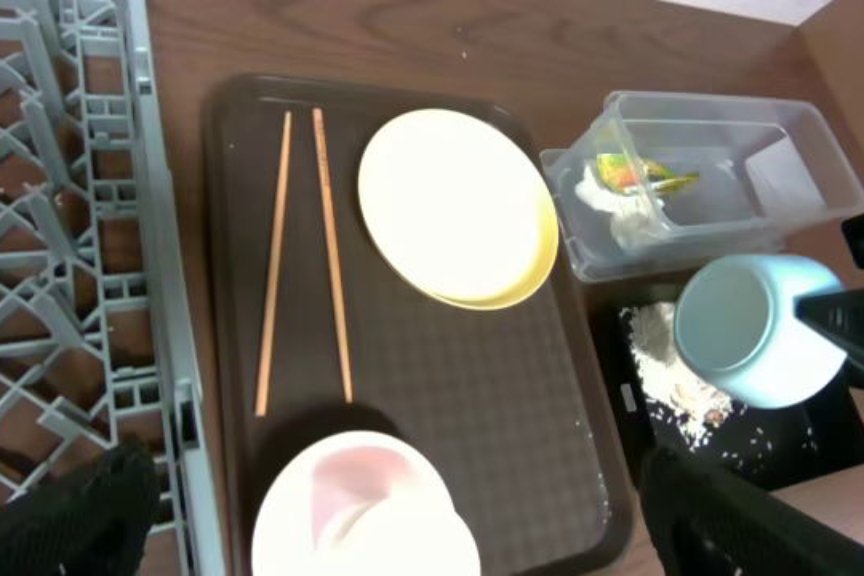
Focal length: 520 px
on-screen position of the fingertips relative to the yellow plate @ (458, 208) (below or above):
below
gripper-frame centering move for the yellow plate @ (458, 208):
right 54 millimetres, down 64 millimetres
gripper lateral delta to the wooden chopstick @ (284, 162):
left 88 millimetres
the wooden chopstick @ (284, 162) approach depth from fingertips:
339 millimetres
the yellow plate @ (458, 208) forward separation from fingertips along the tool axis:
366 millimetres
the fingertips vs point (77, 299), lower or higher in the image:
lower
